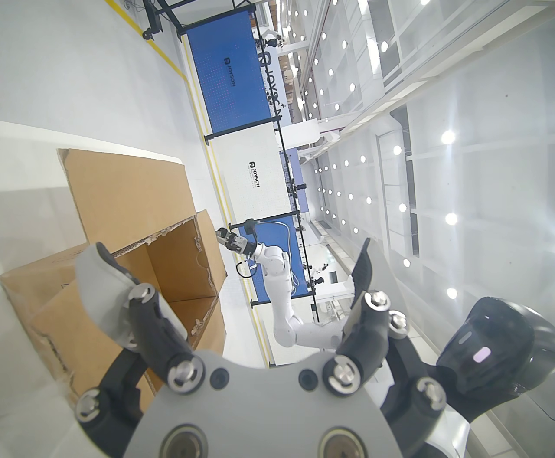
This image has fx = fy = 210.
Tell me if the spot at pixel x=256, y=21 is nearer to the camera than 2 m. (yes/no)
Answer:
no
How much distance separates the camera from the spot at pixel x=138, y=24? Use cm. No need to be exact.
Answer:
That's 177 cm.
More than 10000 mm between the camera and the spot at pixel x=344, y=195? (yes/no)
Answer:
no
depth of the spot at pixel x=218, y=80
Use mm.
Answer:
That's 2849 mm.
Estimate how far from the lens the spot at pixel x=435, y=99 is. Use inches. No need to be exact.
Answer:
That's 145 in.
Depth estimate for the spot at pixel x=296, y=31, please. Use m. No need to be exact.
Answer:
5.98 m.
